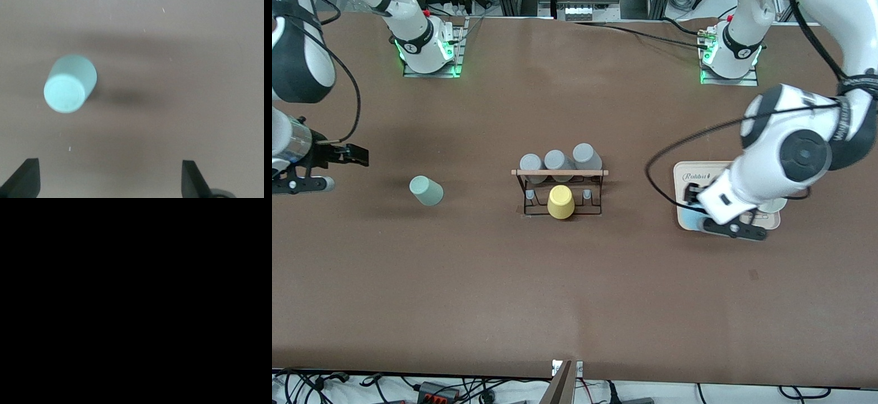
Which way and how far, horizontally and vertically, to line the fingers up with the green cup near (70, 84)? 65 mm left, 32 mm up
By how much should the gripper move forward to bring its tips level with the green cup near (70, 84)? Approximately 161 mm
